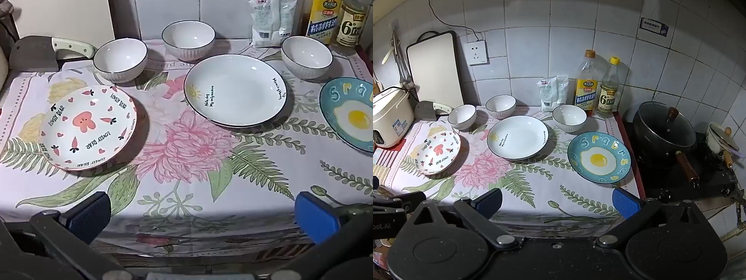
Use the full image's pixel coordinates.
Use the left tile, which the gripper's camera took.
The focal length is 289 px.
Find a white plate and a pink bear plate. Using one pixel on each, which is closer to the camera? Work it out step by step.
White plate: pixel (237, 90), depth ≈ 58.8 cm
Pink bear plate: pixel (87, 127), depth ≈ 53.1 cm
Compare the depths: 53.1 < 58.8
Closer: pink bear plate
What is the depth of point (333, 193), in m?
0.442
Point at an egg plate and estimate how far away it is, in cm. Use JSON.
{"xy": [361, 114], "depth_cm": 54.4}
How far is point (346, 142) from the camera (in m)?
0.489
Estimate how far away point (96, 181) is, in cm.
46.6
